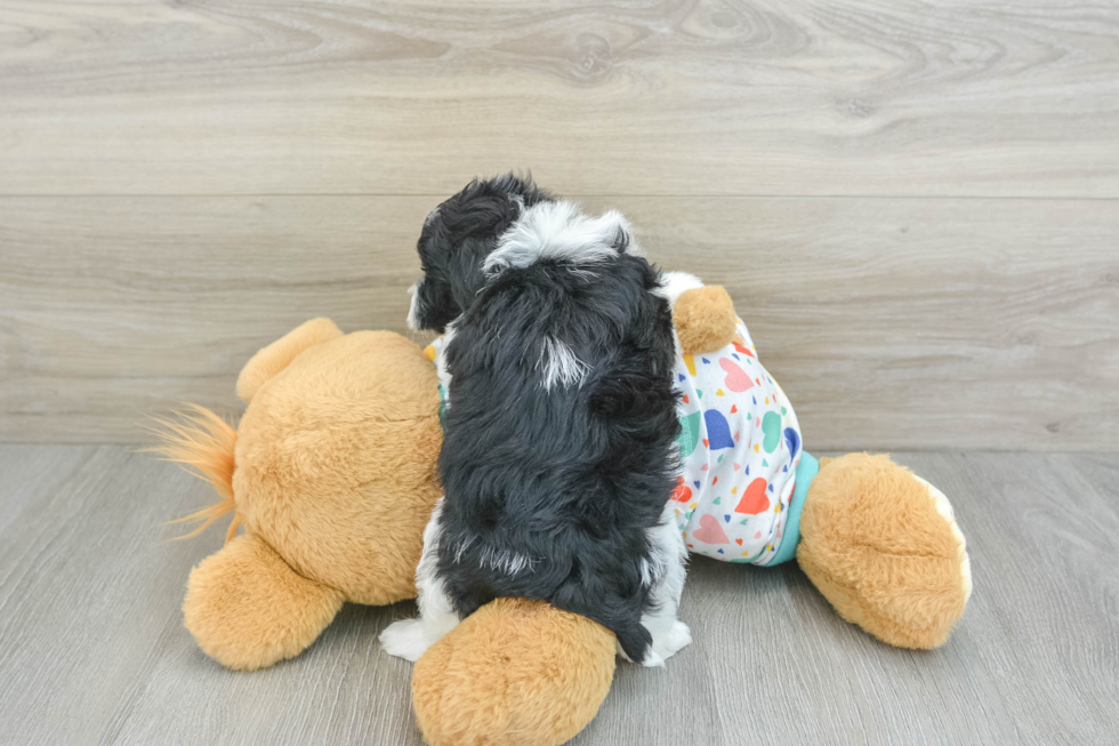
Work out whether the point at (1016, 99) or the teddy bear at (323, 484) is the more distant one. The point at (1016, 99).
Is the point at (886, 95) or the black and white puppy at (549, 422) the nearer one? The black and white puppy at (549, 422).
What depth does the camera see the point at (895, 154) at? Approx. 0.755 metres.
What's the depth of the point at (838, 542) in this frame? Approx. 0.649 metres.
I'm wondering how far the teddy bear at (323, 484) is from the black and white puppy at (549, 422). Approx. 0.158 metres.
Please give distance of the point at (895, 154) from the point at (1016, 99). Approx. 0.094 metres.
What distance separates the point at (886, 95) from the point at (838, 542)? Approx. 0.332 metres.
